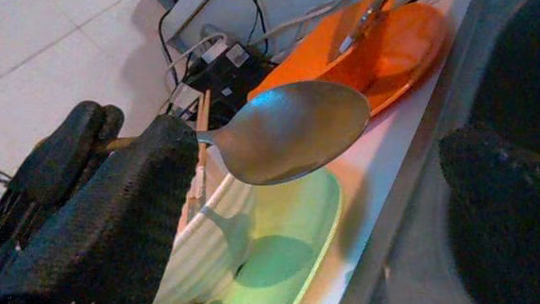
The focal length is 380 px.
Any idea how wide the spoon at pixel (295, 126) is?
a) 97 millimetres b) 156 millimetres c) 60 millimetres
c)
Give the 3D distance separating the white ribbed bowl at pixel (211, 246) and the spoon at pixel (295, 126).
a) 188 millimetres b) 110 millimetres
b)
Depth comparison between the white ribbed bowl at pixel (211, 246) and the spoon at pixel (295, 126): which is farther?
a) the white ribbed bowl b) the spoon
a)
